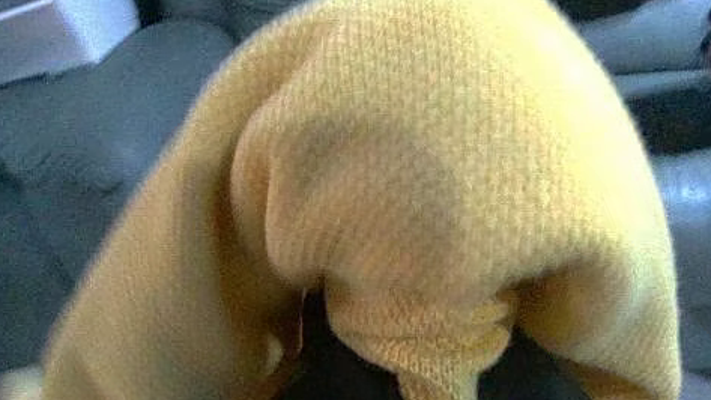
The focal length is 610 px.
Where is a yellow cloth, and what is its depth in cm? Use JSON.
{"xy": [415, 148], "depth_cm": 5.6}
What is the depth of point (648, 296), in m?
0.07
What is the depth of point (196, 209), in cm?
6.5
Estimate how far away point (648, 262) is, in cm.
6.4
